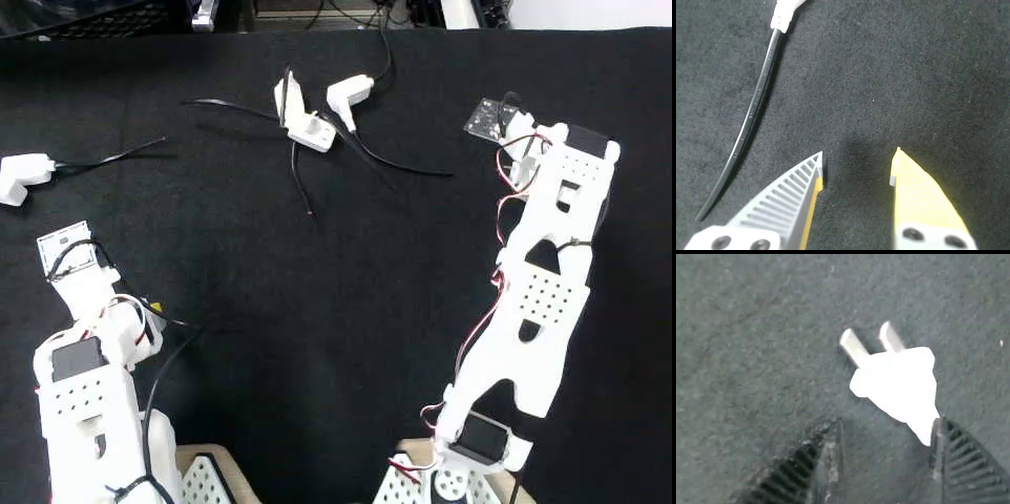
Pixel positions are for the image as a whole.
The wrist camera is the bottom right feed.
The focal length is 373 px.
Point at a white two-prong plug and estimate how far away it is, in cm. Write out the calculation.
Position in the image: (893, 376)
Opposite edges: (875, 404), (916, 347)
Size in pixels = sqrt((916 - 875)^2 + (404 - 347)^2) = 70 px
Real size: about 2.4 cm
Distance = focal length * real size / size in pixels = 373 * 2.4 / 70 = 12.8 cm
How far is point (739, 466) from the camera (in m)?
0.12
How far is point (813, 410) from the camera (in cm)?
12.4
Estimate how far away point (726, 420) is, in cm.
11.5
